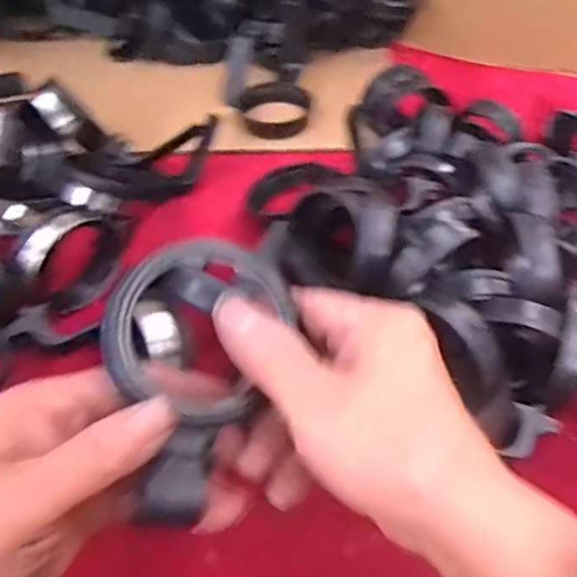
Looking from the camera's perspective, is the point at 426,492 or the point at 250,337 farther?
the point at 250,337

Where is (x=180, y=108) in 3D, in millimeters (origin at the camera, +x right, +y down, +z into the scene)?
(-105, -185, 681)

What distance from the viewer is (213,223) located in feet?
1.86

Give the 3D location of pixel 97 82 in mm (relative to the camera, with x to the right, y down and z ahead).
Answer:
(-189, -214, 699)

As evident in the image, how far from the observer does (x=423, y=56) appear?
0.69 m

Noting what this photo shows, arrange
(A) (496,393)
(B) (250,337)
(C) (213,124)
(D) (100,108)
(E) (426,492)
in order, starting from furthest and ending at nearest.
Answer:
(D) (100,108), (C) (213,124), (A) (496,393), (B) (250,337), (E) (426,492)

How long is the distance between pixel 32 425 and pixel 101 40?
60.6 centimetres

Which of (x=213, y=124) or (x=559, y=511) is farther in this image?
(x=213, y=124)

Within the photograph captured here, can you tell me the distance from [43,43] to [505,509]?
2.380 feet

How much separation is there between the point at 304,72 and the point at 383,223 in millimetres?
311

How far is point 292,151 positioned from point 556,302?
12.00 inches

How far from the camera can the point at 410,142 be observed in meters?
0.51

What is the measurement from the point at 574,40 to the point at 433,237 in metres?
0.40

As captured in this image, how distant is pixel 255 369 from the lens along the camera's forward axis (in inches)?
9.46

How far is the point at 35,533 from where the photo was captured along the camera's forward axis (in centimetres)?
22.8

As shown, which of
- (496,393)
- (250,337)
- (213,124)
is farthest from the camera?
(213,124)

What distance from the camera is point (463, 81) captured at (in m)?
0.67

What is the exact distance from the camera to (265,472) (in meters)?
0.26

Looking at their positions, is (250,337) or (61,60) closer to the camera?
(250,337)

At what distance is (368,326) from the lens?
0.788 feet

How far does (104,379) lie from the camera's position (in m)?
0.27

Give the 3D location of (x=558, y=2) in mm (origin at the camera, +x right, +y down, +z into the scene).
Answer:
(281, -298, 619)

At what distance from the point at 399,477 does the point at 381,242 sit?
221mm
